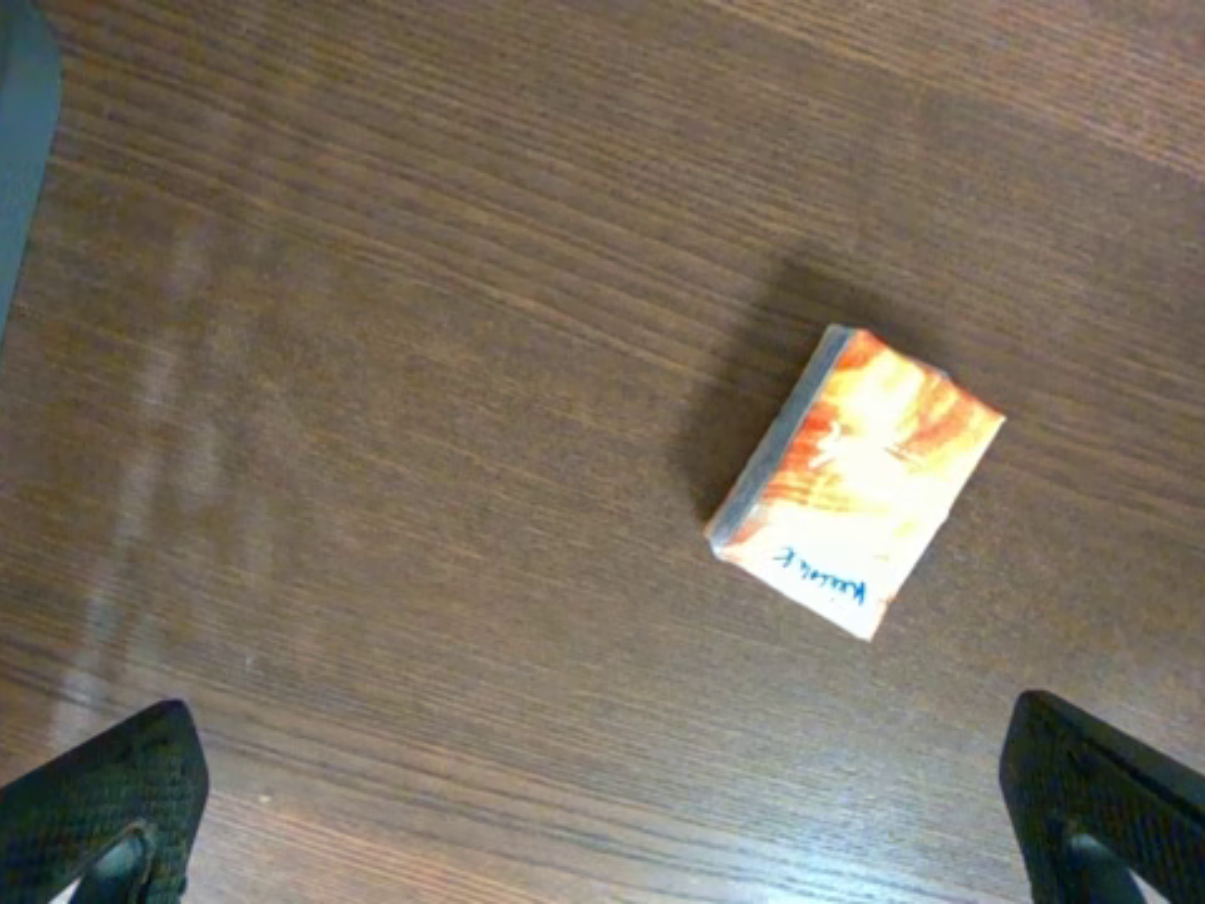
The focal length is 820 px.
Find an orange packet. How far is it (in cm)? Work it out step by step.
Location: (834, 513)
Opposite edges: (783, 593), (921, 365)
Size in pixels = sqrt((921 - 783)^2 + (593 - 365)^2) = 267 px
Real size ≈ 7.2 cm
Distance from the camera = focal length * real size / size in pixels = 820 * 7.2 / 267 = 22.1 cm
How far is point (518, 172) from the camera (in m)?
0.244
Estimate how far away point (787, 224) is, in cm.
24.5
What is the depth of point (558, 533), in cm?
25.6
